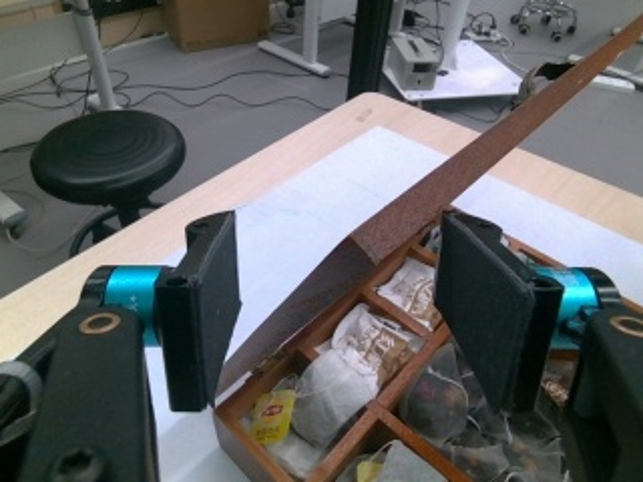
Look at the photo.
Estimate depth: point (x=244, y=416). In meters, please. Point (x=244, y=416) sits about 0.25m away.
How far into the scene is point (x=587, y=167), counting from the camera, in meters? 1.71m.
Hey, which is nearer the camera, point (x=49, y=59) or point (x=523, y=59)? Point (x=49, y=59) is closer.
is point (x=222, y=165) closer than 2m to the camera yes
Point (x=334, y=382) is how far from the camera, in meters? 0.25m.
Tell me if point (x=133, y=81) is nearer to the camera than 1.2m. no
